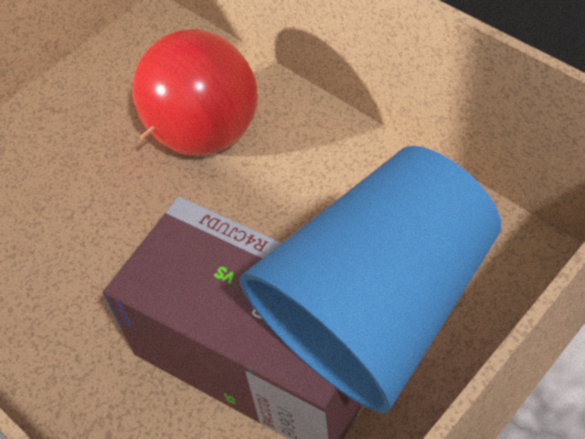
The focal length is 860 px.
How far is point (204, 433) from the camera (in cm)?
44.9
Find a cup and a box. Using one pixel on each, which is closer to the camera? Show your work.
Cup: at (377, 273), depth ≈ 32.4 cm
Box: at (218, 326), depth ≈ 40.4 cm
Compare the depths: 32.4 < 40.4
Closer to the camera: cup
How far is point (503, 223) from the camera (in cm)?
51.0
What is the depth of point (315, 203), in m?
0.529
